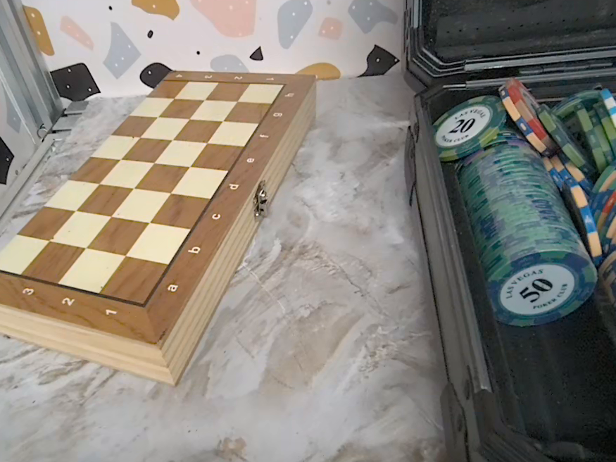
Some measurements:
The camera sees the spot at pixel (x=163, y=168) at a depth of 288 mm.
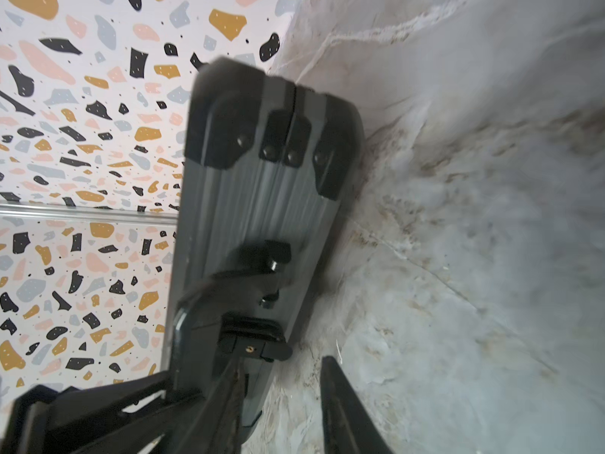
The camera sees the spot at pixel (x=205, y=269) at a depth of 153 mm.
